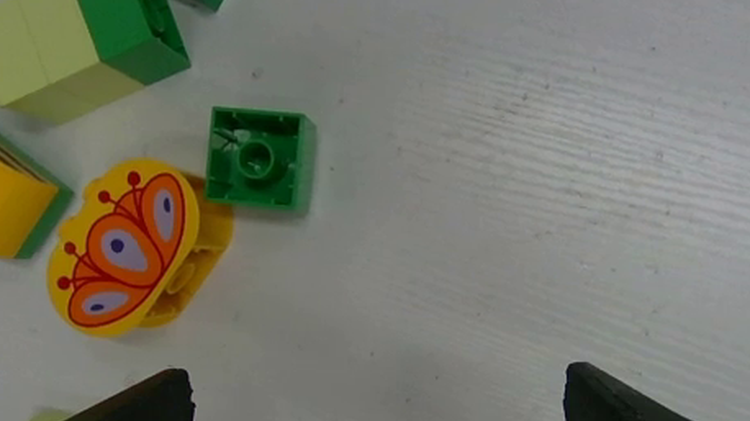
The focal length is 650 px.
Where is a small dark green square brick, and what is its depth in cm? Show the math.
Pixel: (259, 151)
Edges: (208, 154), (313, 164)
Span in pixels = sqrt((313 - 208)^2 + (164 - 154)^2) = 105 px
Real span: about 3.6 cm
Distance from the camera = focal length * real span / span in pixels = 650 * 3.6 / 105 = 22.3 cm
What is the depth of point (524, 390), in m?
0.23
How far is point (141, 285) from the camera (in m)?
0.21
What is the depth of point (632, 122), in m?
0.23
